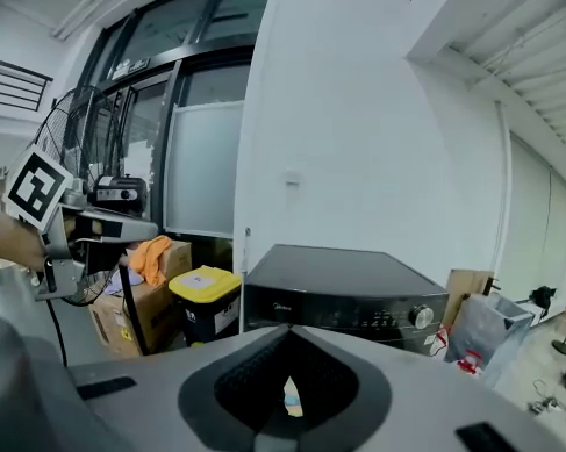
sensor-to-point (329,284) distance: 43.7 cm.
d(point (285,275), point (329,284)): 12.6 cm.
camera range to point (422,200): 103.7 cm.
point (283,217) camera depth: 114.3 cm.
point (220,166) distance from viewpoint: 149.4 cm.
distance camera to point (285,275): 48.2 cm.
